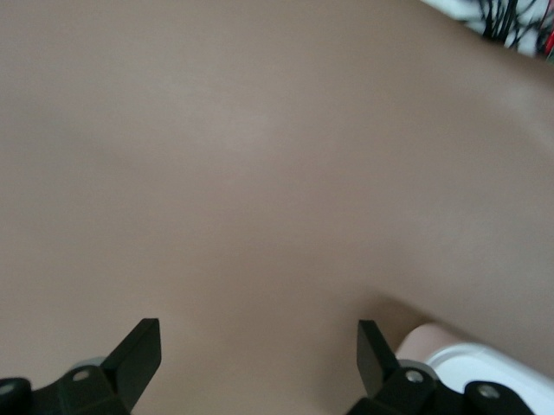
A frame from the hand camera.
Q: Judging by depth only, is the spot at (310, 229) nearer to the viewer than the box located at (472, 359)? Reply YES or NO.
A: NO
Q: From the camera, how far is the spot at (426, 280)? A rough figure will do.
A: Maybe 58 centimeters.
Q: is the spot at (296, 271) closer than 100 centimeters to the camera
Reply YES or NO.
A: YES
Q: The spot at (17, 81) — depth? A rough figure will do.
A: Roughly 61 centimeters.
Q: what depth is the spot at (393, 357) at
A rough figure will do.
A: 12 centimeters or so.
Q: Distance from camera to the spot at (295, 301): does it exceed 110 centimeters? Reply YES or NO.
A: NO
